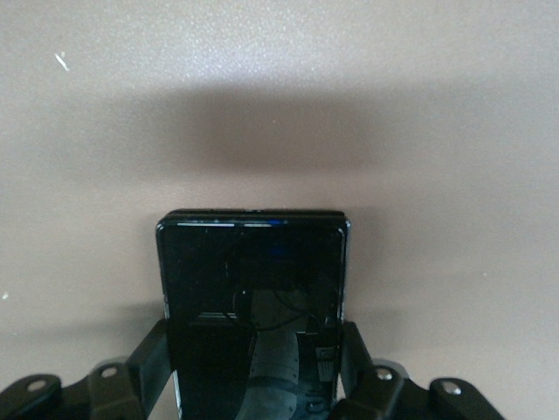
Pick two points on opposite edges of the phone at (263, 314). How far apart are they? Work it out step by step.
Real size ~ 7.0 cm
Edges: (166, 314), (343, 315)
Size in the image = sqrt((343 - 166)**2 + (315 - 314)**2) = 177 px
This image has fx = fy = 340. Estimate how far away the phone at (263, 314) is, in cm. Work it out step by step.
Distance from the camera = focal length * real size / size in the image = 340 * 7.0 / 177 = 13.4 cm
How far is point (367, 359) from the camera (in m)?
0.119
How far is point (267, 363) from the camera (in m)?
0.138
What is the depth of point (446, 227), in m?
0.136
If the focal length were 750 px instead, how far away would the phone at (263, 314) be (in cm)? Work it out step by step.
Distance from the camera = focal length * real size / size in the image = 750 * 7.0 / 177 = 29.7 cm
